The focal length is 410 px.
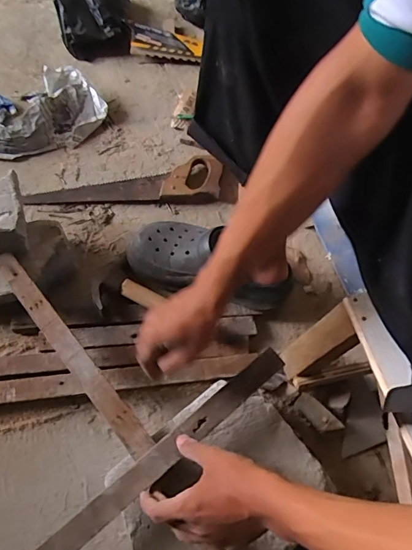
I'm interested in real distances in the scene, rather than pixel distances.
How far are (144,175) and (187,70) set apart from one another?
1.034ft

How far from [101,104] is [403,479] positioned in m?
0.81

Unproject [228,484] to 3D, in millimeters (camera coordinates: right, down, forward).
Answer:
(22, 208, 436)

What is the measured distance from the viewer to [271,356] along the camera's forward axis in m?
0.56

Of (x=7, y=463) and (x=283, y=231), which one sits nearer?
(x=283, y=231)

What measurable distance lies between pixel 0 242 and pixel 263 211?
42.1cm

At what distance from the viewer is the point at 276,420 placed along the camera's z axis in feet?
1.90

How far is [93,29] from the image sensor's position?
874 millimetres

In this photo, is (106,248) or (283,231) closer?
(283,231)

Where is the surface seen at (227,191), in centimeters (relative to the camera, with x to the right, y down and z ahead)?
(3.9, -15.9, 78.0)

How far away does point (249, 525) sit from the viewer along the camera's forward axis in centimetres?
42.8

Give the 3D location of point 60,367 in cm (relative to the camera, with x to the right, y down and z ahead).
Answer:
(-22.1, 13.8, 62.5)

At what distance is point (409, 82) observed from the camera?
29.8 centimetres

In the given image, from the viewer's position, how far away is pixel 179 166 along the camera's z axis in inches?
31.95

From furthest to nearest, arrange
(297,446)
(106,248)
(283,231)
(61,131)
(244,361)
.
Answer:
(61,131)
(106,248)
(244,361)
(297,446)
(283,231)

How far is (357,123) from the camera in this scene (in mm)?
329

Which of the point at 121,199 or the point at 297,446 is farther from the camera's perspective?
the point at 121,199

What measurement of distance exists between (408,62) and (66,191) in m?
0.63

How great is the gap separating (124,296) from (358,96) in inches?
18.39

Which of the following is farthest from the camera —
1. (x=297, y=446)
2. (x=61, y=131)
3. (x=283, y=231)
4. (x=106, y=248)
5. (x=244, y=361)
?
(x=61, y=131)

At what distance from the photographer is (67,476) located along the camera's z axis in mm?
592

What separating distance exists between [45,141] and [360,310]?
0.67m

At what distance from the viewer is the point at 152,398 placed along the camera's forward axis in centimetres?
63.8
